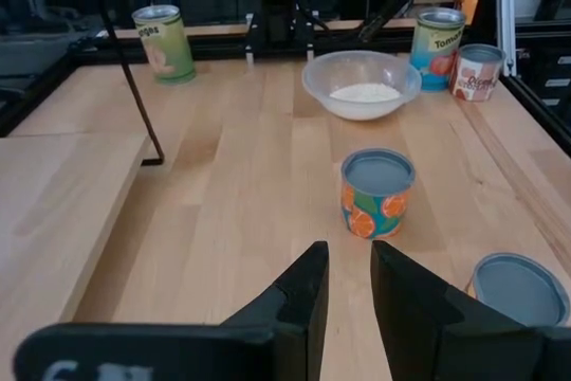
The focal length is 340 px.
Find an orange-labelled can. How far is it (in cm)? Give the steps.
Location: (376, 191)
Edges: (341, 193), (407, 193)
Size in pixels = 407 − 341 = 66 px
Real size ≈ 5.7 cm
Depth = focal length × real size ÷ size in pixels = 340 × 5.7 ÷ 66 = 29.4 cm
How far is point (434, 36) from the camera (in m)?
0.458
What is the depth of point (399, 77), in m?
0.478
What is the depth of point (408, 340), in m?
0.073
